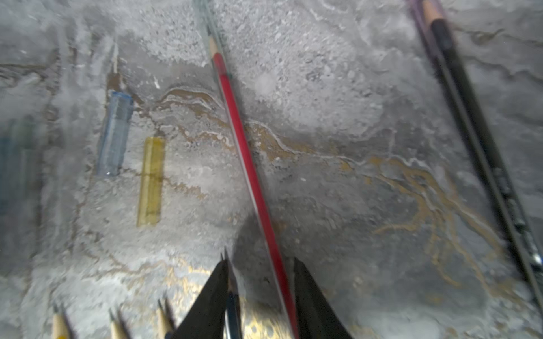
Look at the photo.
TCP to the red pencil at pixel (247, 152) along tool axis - 4 cm
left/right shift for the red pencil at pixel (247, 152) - left: 1 cm
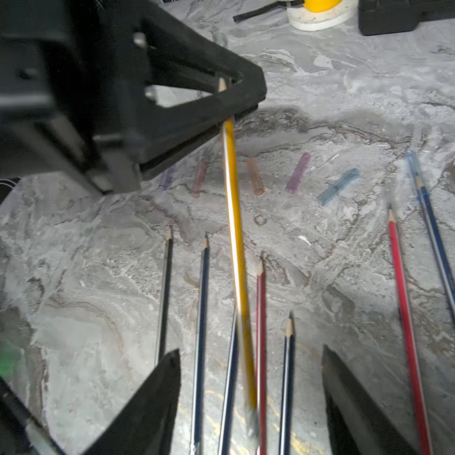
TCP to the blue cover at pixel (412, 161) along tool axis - 18 cm
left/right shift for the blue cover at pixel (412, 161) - right: 15 cm
